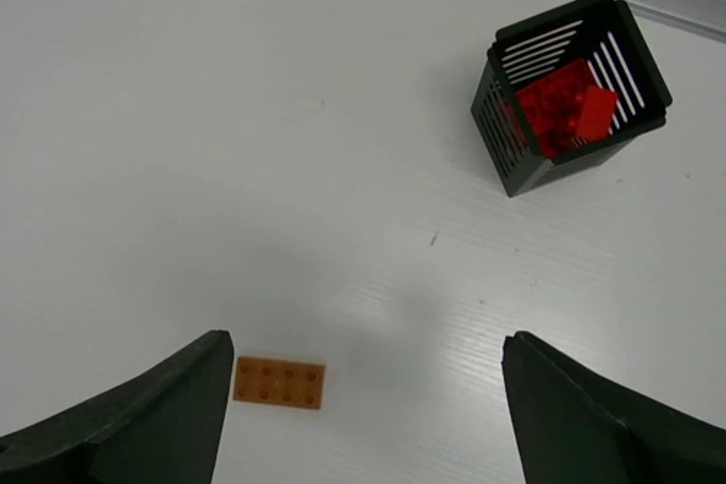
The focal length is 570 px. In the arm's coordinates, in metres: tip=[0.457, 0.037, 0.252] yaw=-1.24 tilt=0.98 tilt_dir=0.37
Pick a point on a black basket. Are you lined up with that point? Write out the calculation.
Black basket: pixel (595, 29)
Going straight down, the gripper lands at: (393, 335)
Error right in the picture ≈ 0.130 m
Error up in the picture ≈ 0.186 m
Picture right, in the arm's axes = (cos(yaw), sin(yaw)) = (cos(-1.24), sin(-1.24)) = (0.325, -0.946)
Picture up, in the arm's axes = (-sin(yaw), cos(yaw)) = (0.946, 0.325)
Move = error right × picture right + error up × picture up = 0.130 × (0.325, -0.946) + 0.186 × (0.946, 0.325) = (0.218, -0.063) m
New position = tip + move = (0.457, 0.037) + (0.218, -0.063) = (0.675, -0.026) m
Length of the move = √(0.218² + (-0.063)²) = 0.227 m
Lined up (within 0.02 m)? 0.227 ≥ 0.02, so no
